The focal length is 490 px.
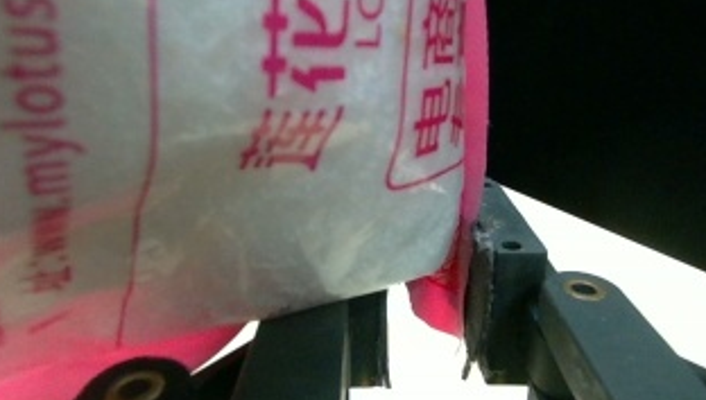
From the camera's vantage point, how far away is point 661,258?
305 millimetres

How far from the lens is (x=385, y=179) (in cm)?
6.7

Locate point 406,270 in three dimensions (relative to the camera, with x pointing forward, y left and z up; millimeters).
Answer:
(77, -8, -11)

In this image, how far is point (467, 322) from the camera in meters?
0.09

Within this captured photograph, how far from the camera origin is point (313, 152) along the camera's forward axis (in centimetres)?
6.0

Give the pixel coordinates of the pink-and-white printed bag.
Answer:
[177,120]

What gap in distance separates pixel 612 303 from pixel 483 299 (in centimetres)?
1.9

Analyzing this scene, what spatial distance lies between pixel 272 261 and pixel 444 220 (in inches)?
1.07

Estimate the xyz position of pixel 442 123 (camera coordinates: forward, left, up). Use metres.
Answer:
(0.069, -0.013, 0.011)

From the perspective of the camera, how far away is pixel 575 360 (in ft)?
0.20

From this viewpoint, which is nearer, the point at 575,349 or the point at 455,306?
the point at 575,349

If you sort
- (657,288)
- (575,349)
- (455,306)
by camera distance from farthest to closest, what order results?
(657,288)
(455,306)
(575,349)

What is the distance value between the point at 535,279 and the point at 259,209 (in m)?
0.04

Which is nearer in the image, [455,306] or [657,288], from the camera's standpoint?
[455,306]

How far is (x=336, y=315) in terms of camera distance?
6.9 centimetres

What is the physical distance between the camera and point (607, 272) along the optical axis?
28.4cm

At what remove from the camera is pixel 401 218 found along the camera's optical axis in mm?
71
